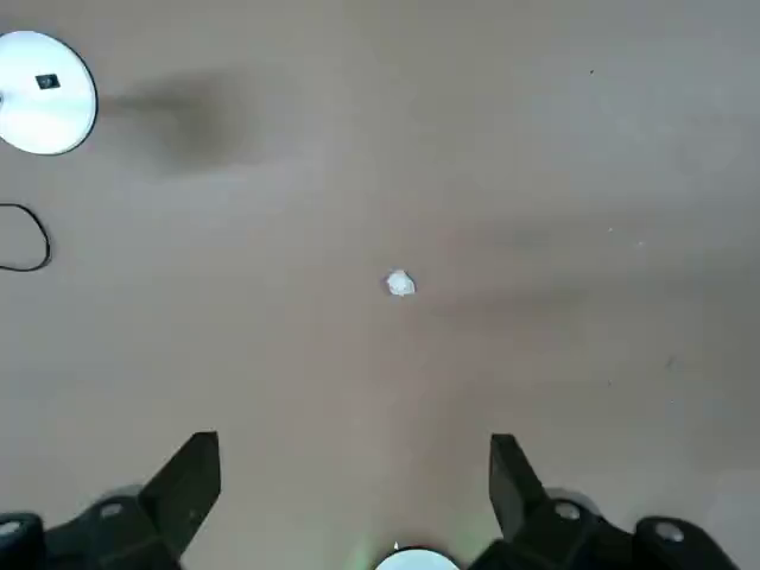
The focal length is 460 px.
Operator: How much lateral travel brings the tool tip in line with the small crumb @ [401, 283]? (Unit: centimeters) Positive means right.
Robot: +2.6
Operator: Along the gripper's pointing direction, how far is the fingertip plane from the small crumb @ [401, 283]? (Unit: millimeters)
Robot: 449
